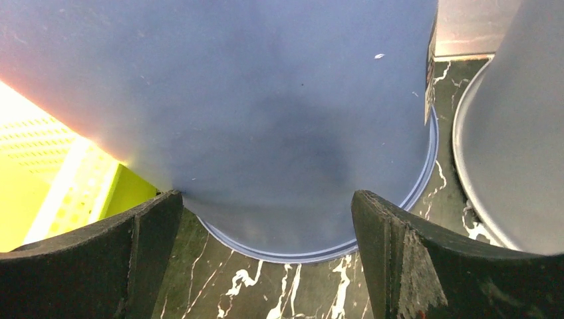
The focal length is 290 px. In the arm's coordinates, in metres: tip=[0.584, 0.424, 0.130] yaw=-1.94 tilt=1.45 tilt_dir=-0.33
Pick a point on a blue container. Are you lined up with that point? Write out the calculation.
Blue container: at (255, 101)
Where the gripper would land if it went straight down: (266, 195)
Offset right in the picture ≈ 0.022 m, after correcting for the viewing angle (in raw pixels, the point is left of the landing spot)
Offset up in the picture ≈ 0.002 m
Picture right, in the arm's axes = (cos(yaw), sin(yaw)) = (cos(-1.94), sin(-1.94)) = (-0.361, -0.933)
Picture up, in the arm's axes = (-sin(yaw), cos(yaw)) = (0.933, -0.361)
Move = offset right × picture right + offset up × picture up = 0.022 × (-0.361, -0.933) + 0.002 × (0.933, -0.361) = (-0.006, -0.021) m
Goal = tip + move = (0.584, 0.424) + (-0.006, -0.021) = (0.578, 0.403) m
Distance to move = √((-0.006)² + (-0.021)²) = 0.022 m
Lined up (within 0.02 m)? 0.022 ≥ 0.02, so no
